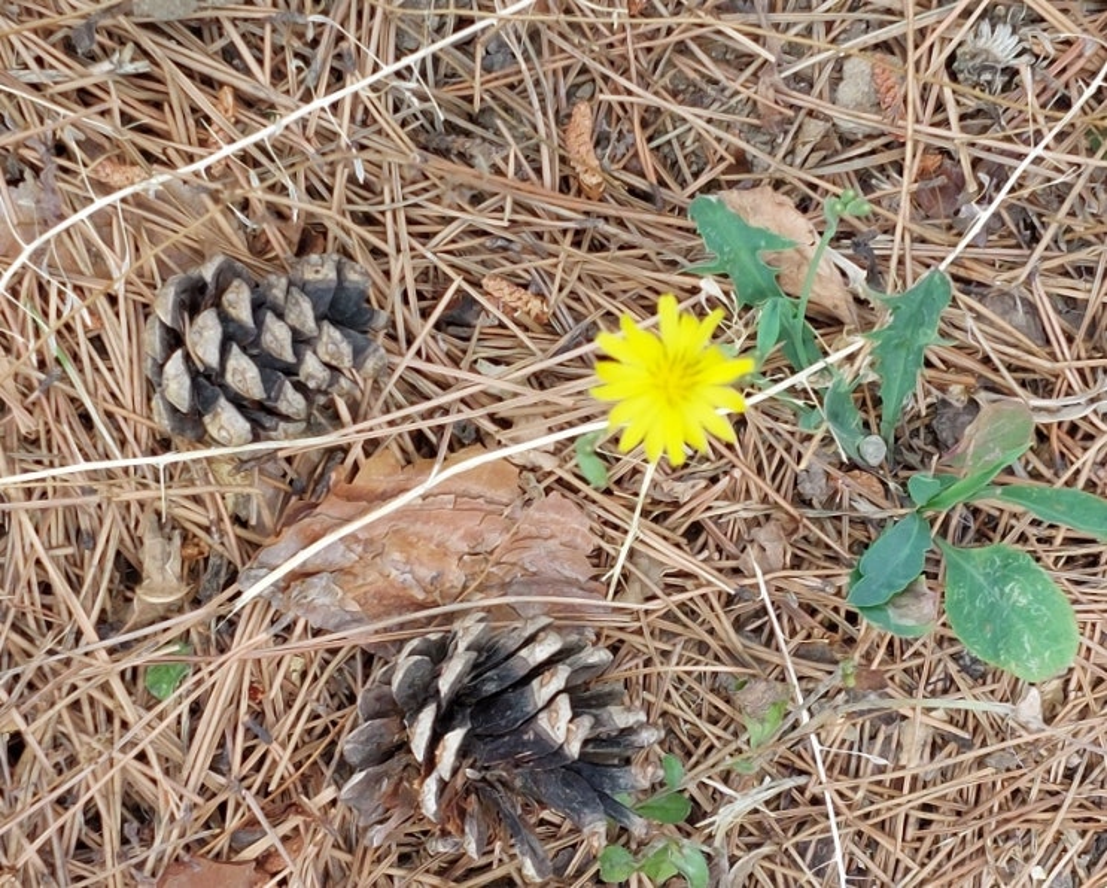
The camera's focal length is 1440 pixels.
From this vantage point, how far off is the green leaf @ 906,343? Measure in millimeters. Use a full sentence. The camera sees the green leaf @ 906,343 at a depth of 308 millimeters.
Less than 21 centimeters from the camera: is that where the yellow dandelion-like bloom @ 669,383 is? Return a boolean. false
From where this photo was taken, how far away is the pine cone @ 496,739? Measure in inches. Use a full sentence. The camera sees the pine cone @ 496,739 at a depth of 12.0 inches.
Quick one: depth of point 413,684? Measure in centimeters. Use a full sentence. Point 413,684 has a depth from the camera of 30.5 centimeters.
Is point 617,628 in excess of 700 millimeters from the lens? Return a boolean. false
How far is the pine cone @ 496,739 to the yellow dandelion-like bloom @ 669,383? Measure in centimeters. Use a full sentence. A string stretched from the pine cone @ 496,739 to the yellow dandelion-like bloom @ 669,383 would measure 9.0 centimeters.
